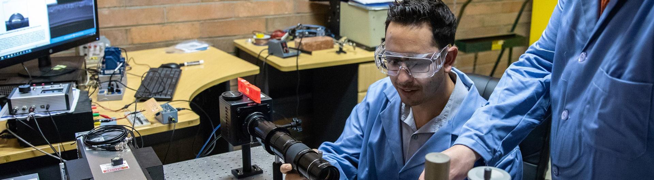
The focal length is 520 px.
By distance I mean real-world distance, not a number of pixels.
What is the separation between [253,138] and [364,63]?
1664 millimetres

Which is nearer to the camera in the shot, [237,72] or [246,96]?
[246,96]

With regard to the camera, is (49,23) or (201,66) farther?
(201,66)

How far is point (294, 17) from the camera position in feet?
11.2

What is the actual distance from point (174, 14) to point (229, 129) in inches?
81.7

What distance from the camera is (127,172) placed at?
1.00 metres

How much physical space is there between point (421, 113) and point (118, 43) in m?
2.12

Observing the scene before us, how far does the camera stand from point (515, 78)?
1110mm

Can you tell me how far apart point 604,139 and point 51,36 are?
1.99 metres

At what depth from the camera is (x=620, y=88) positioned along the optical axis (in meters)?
0.86

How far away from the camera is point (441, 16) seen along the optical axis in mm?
1324

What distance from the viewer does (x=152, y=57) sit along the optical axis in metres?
2.78

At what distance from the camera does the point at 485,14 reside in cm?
406

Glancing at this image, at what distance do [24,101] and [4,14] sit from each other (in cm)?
49

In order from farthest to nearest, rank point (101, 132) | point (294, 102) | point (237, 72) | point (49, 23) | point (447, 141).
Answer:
point (294, 102), point (237, 72), point (49, 23), point (447, 141), point (101, 132)

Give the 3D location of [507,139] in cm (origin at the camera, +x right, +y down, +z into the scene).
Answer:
(37, 10, 106)

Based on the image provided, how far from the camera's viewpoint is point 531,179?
166cm

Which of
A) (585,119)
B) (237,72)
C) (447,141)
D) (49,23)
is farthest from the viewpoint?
(237,72)

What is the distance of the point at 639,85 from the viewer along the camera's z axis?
33.4 inches

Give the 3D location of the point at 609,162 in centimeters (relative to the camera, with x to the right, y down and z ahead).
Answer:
(49, 13, 91)

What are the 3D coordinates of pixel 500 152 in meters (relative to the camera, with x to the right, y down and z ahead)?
(0.35, 0.13, 1.04)

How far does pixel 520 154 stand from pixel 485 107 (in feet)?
1.31
